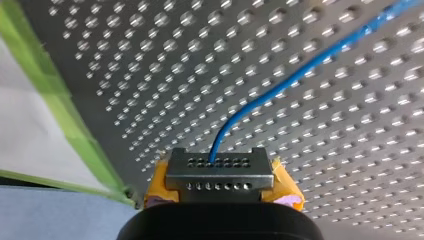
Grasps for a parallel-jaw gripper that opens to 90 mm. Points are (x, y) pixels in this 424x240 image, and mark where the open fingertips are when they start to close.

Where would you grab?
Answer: [[266, 125], [273, 39]]

